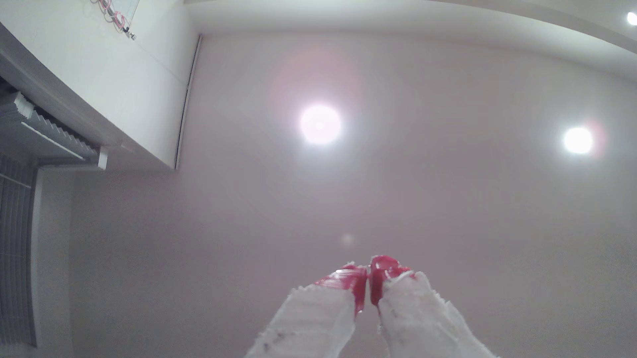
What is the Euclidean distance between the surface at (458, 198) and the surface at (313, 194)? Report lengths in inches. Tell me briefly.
roughly 12.8 inches
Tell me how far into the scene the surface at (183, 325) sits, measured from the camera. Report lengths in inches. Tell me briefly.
The depth is 33.3 inches.
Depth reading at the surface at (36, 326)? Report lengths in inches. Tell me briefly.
Close to 29.8 inches.
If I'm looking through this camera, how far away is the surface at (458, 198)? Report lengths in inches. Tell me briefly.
That's 34.9 inches.
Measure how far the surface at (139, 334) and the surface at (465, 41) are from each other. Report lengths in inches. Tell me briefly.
Somewhere around 43.8 inches.
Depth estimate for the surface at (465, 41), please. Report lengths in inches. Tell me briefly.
Its depth is about 37.5 inches.
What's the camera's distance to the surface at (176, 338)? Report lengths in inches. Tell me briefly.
It's 33.0 inches away.
